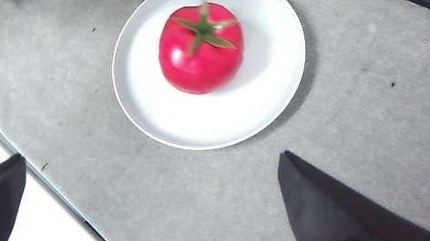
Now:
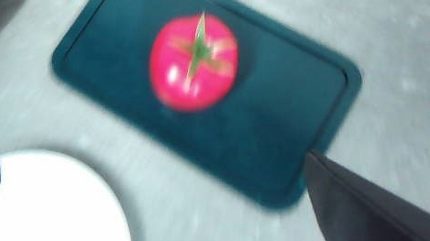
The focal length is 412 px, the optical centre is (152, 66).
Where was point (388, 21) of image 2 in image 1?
out of view
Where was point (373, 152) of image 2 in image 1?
out of view
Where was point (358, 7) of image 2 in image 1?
out of view
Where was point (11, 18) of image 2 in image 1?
out of view
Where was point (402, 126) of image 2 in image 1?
out of view
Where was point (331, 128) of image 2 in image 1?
out of view
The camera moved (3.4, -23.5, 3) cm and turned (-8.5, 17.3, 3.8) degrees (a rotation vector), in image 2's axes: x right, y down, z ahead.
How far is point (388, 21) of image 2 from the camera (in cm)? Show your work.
In image 1: out of view, so can't triangulate
Depth ~ 39.8 cm
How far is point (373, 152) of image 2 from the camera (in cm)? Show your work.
In image 1: out of view, so can't triangulate
Depth ~ 37.0 cm
